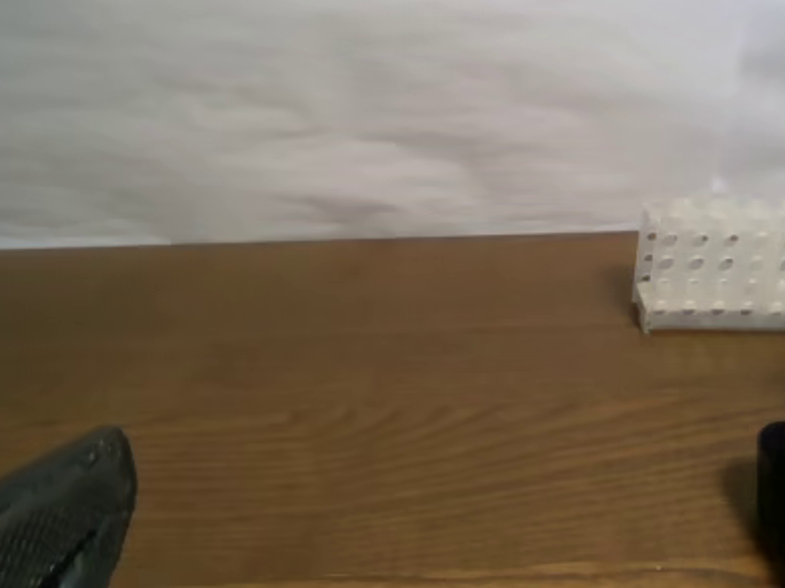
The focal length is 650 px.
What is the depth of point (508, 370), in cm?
46.4
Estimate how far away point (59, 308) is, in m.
0.552
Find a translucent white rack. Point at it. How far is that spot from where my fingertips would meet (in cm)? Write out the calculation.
Where the fingertips would meet: at (447, 468), depth ≈ 9.6 cm
Translucent white rack: at (751, 263), depth ≈ 48.0 cm
Ahead = object depth − fingertip depth = 48.0 − 9.6 = 38.4 cm
Right of the fingertips ≈ 22.7 cm
Down from the fingertips ≈ -0.9 cm
Straight-line distance = √(ahead² + right² + down²) = √(38.4² + 22.7² + (-0.9)²) = 44.6 cm
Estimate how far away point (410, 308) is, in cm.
54.5
